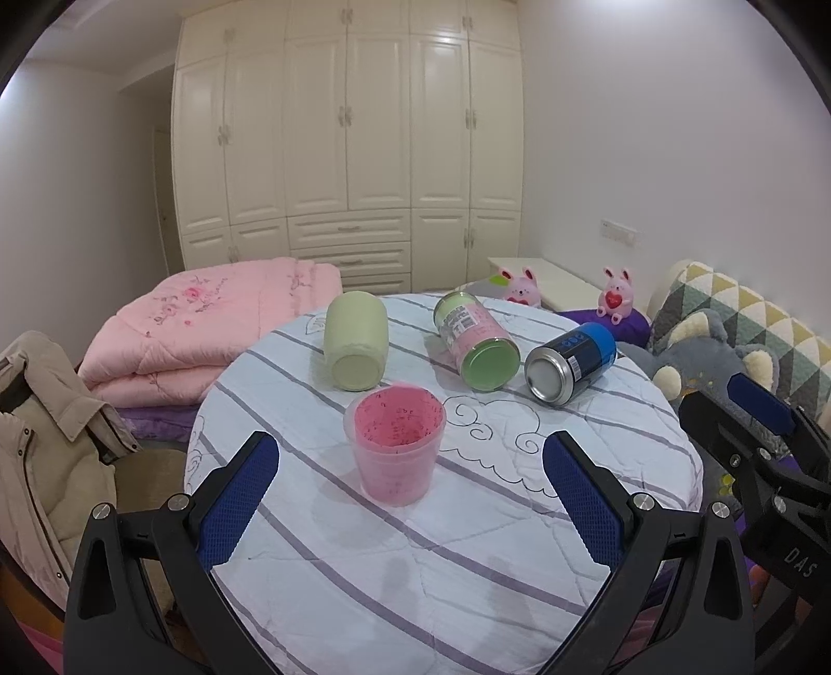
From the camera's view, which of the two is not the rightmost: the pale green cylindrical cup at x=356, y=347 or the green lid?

The pale green cylindrical cup

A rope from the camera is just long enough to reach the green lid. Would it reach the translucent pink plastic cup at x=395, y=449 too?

Yes

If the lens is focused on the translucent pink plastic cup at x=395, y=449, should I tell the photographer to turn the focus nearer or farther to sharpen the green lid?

Farther

